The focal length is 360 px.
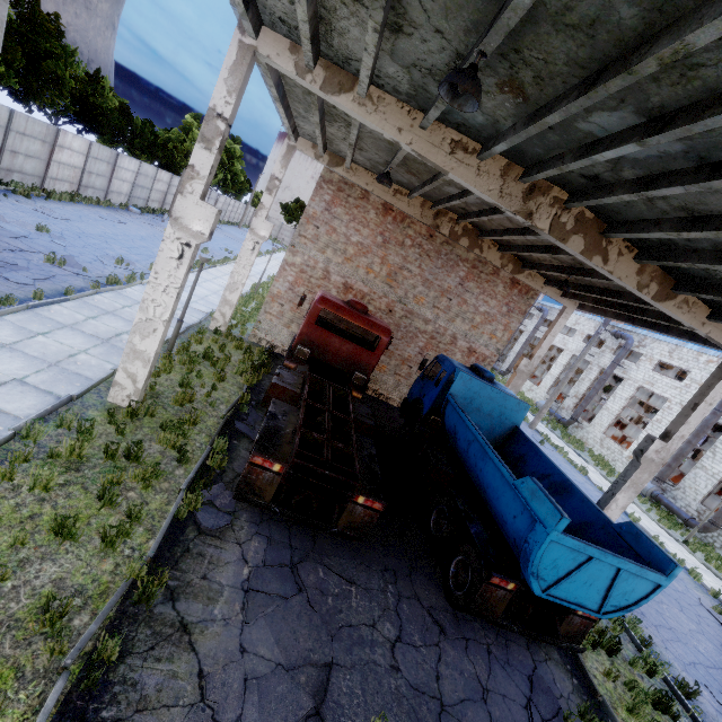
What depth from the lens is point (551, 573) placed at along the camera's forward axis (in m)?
6.34

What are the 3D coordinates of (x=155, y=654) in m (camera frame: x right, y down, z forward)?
(-2.56, 3.65, 4.48)

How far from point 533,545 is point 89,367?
10427 mm

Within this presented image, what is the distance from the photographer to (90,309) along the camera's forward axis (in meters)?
11.4

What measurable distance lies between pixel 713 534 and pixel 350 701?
28.5 meters

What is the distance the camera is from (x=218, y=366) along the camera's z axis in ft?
38.8

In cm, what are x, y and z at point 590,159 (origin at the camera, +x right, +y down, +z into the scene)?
(337, -295, 530)

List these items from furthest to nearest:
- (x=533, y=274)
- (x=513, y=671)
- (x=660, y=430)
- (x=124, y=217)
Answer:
(x=660, y=430) → (x=124, y=217) → (x=533, y=274) → (x=513, y=671)

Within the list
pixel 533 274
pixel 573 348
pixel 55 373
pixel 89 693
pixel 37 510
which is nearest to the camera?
pixel 89 693

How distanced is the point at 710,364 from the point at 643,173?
98.5ft

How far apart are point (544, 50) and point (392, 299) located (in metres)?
11.7

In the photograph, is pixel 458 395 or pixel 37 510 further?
pixel 458 395

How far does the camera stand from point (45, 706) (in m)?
3.58

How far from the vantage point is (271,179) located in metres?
13.2

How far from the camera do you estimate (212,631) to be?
5.02 m

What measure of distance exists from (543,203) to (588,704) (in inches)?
376

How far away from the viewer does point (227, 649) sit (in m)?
4.91

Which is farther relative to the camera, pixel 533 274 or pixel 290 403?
pixel 533 274

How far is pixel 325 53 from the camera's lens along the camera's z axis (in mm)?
6289

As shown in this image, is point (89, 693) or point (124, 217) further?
point (124, 217)

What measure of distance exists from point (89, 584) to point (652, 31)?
8785 millimetres

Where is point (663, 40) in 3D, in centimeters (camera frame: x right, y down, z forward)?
(261, -276, 311)

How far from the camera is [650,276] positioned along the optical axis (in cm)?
812
